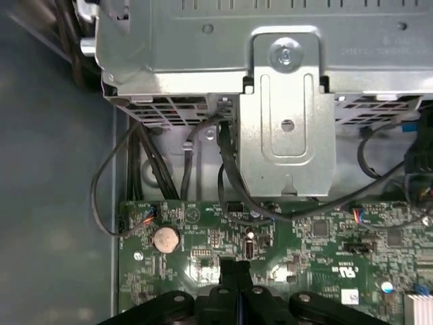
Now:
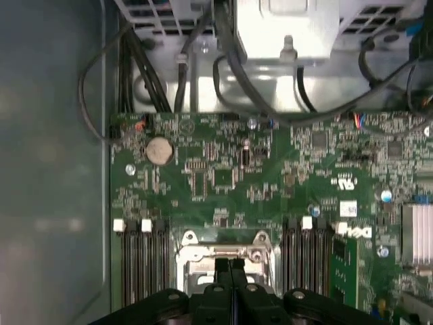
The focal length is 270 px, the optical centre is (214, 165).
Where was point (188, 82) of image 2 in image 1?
[194, 167]
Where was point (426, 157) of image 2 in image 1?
[426, 246]
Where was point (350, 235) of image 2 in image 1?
hidden
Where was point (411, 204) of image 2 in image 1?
[412, 295]
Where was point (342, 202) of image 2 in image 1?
[343, 290]
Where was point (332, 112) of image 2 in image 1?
[332, 203]
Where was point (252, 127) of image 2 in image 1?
[255, 216]
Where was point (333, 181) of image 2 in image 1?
[334, 269]
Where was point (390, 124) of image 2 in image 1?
[389, 214]
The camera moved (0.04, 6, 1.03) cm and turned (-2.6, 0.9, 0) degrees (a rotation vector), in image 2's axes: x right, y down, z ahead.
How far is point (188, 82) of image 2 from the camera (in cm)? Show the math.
In image 1: (194, 167)
Lens distortion: small
Without the rotation = (194, 167) rotated by (2.6, -0.9, 0) degrees = (190, 155)
Parallax in y = 155 - 82 = 73 px
Pixels from centre = 155 - 165 = -10 px
Depth = (focal length · move down - pixels from centre · move ahead) / parallax = (270 · 6 - (-10) · 1.03) / 73 = (1620 - (-10.3)) / 73 = 1630.3 / 73 = 22.3 cm
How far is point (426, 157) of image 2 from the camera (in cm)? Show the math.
In image 1: (426, 246)
Lens distortion: small
Without the rotation = (426, 246) rotated by (2.6, -0.9, 0) degrees = (417, 232)
Parallax in y = 232 - 157 = 75 px
Pixels from centre = 232 - 165 = 67 px
Depth = (focal length · move down - pixels from centre · move ahead) / parallax = (270 · 6 - 67 · 1.03) / 75 = (1620 - 69.01) / 75 = 1550.99 / 75 = 20.7 cm
